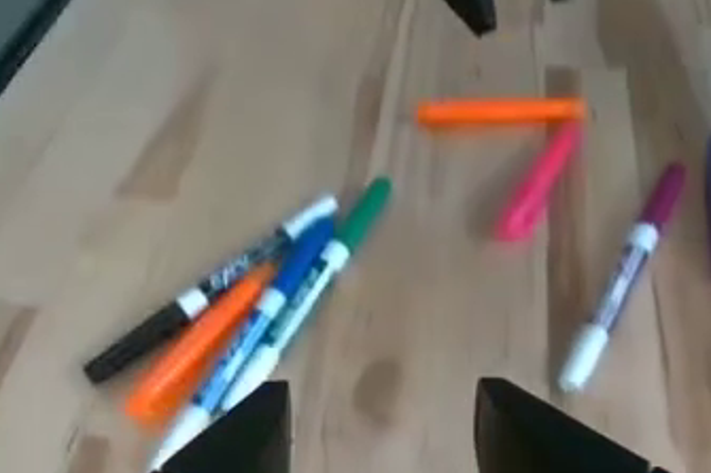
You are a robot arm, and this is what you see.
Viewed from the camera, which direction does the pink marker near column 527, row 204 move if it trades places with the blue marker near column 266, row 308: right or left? Left.
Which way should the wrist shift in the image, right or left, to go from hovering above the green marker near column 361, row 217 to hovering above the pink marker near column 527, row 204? Right.
